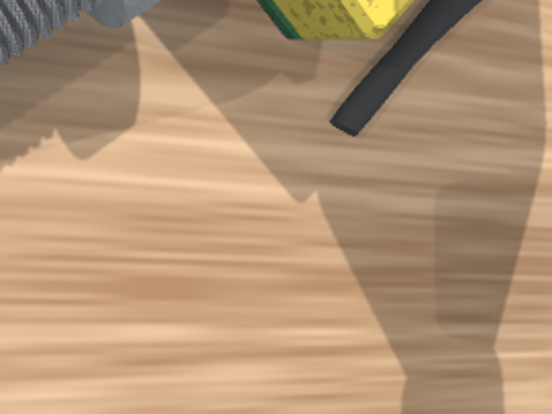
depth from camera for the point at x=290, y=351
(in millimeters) 245
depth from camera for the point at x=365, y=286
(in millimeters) 254
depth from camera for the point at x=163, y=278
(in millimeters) 224
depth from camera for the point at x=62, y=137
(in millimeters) 207
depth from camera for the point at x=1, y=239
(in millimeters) 204
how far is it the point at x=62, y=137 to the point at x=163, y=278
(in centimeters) 4.0
